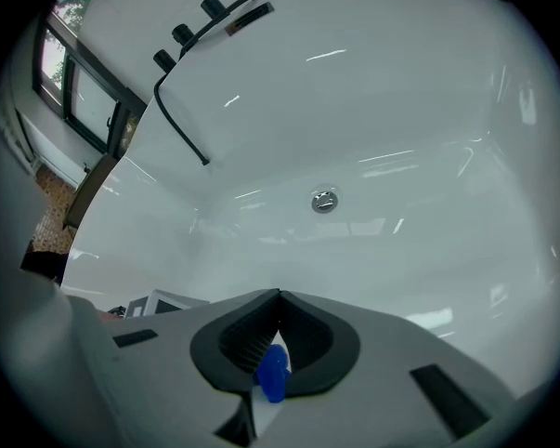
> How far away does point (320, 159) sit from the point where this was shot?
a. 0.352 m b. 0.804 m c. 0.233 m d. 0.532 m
a
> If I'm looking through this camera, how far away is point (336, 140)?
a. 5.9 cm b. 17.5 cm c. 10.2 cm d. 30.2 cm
d
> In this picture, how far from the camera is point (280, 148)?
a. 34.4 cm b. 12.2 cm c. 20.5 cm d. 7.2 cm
a
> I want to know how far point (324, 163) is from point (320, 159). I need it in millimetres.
16 mm
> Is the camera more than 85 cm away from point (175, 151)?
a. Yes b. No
b
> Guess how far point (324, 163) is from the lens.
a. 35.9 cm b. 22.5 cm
a
